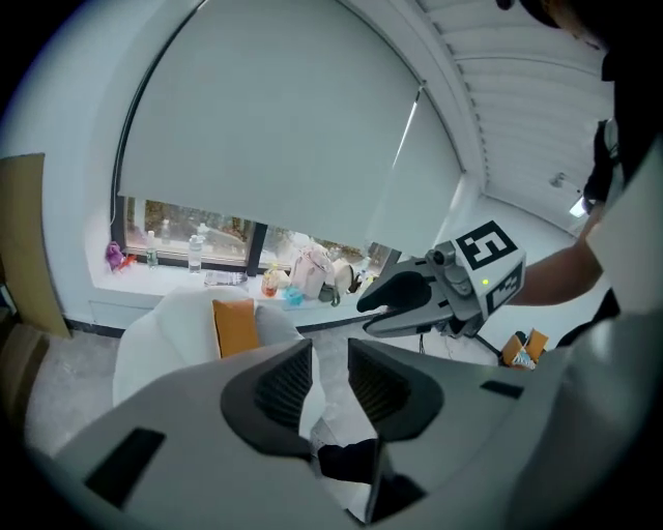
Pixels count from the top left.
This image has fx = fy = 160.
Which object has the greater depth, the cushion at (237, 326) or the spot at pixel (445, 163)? the spot at pixel (445, 163)
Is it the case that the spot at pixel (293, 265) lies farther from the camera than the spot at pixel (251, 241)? yes
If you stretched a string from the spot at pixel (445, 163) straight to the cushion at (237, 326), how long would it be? About 266.5 cm, straight-line.
